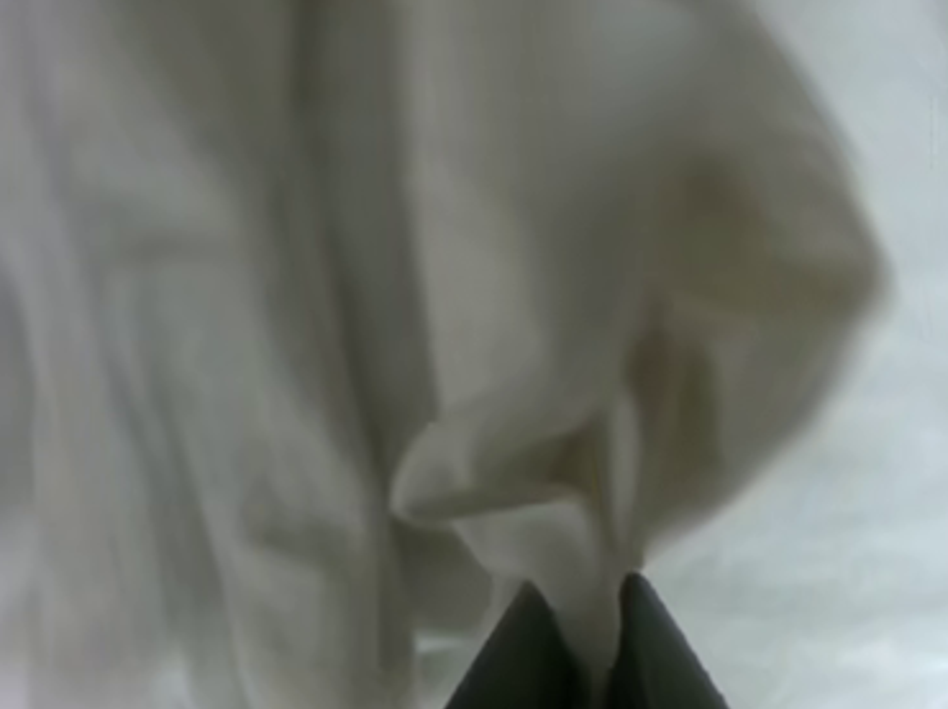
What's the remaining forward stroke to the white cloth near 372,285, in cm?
5.6 centimeters
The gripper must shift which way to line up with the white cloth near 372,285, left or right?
left
